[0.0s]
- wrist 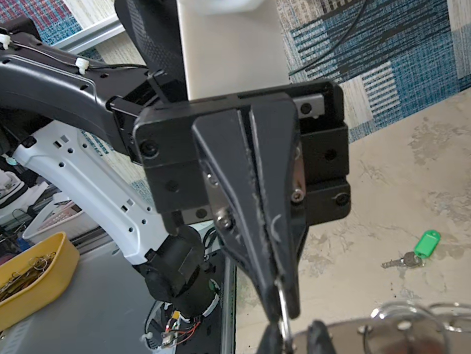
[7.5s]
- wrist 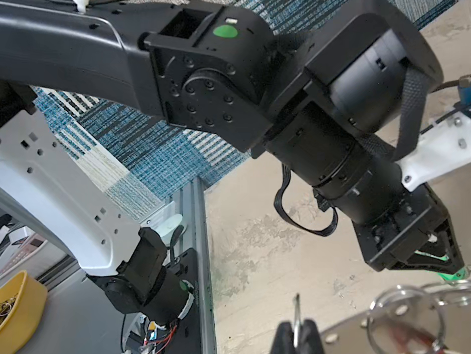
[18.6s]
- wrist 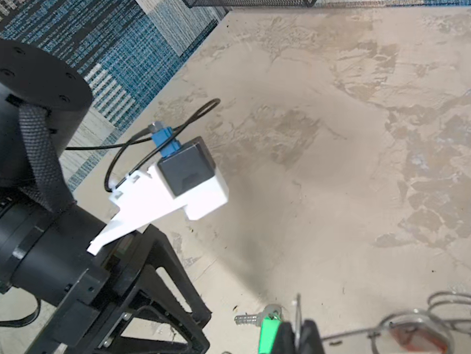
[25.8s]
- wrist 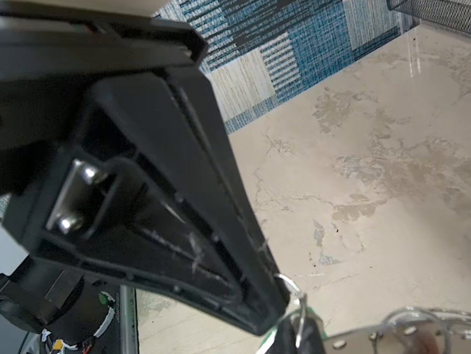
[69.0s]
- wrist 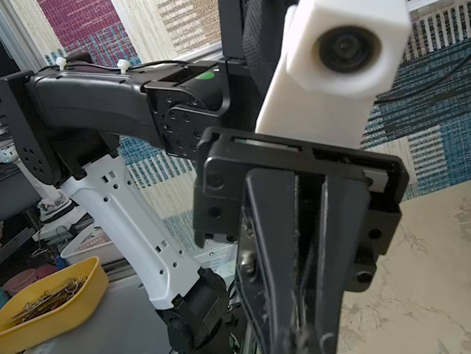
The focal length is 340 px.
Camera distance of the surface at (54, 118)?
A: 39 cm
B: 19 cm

A

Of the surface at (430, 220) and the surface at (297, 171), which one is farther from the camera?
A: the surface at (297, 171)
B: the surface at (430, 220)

B

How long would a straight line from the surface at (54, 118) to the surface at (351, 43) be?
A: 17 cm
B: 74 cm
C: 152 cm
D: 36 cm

D

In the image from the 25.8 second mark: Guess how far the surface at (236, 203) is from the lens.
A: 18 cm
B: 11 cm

B

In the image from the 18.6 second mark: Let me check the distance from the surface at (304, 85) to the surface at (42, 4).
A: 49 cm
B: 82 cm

A

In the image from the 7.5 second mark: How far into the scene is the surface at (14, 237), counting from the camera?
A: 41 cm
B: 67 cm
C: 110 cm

C

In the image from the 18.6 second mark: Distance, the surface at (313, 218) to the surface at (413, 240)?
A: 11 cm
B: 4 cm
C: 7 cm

A

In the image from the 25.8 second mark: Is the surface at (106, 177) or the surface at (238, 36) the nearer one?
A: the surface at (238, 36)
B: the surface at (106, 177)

B

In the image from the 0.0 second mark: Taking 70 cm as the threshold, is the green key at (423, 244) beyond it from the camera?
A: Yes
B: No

B

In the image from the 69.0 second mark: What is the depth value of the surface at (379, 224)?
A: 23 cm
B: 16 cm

B

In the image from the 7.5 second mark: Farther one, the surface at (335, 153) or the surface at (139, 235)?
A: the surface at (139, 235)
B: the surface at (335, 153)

A

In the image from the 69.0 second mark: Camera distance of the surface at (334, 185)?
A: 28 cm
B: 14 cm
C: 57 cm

B

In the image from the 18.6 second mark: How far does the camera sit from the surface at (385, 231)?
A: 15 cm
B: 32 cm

B

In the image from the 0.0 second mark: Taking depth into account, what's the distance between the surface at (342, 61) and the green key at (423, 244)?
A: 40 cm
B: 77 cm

A

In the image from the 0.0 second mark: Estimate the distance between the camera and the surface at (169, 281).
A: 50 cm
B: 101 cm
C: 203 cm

A

